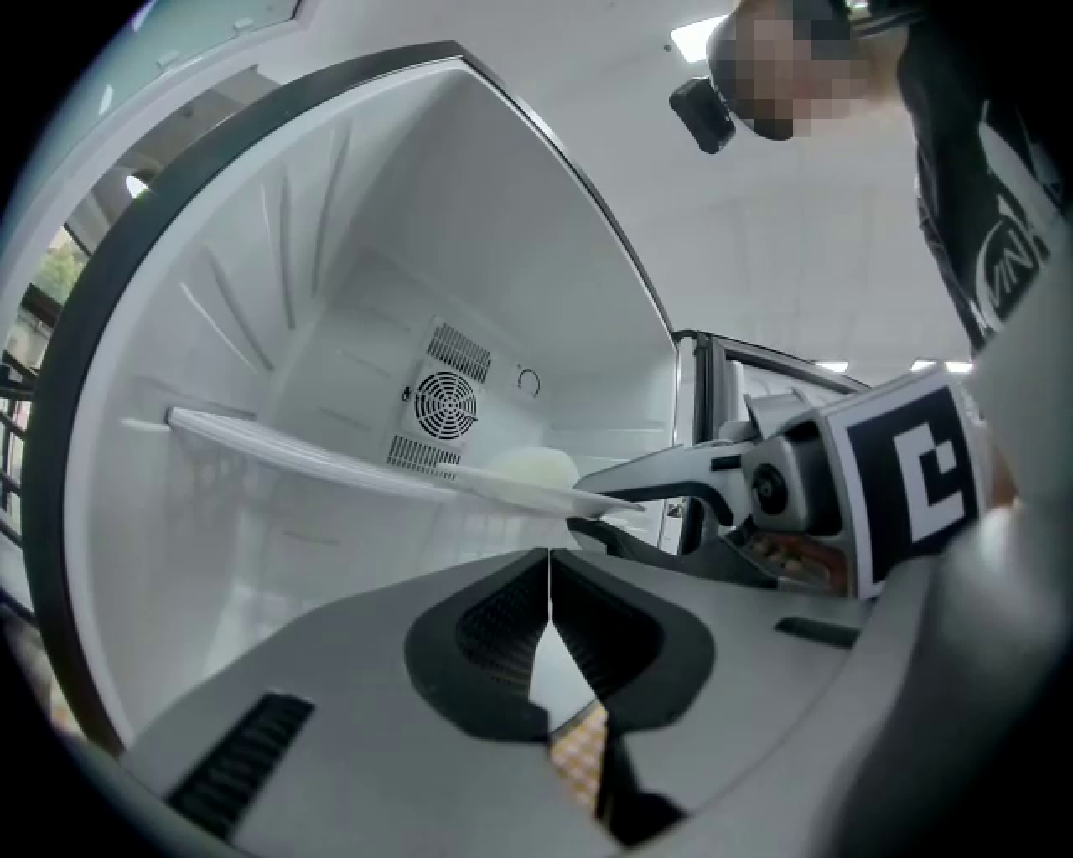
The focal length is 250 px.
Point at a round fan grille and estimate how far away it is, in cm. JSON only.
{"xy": [445, 401], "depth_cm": 28.6}
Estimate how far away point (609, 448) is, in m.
0.326
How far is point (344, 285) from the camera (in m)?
0.200
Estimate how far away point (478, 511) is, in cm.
32.7
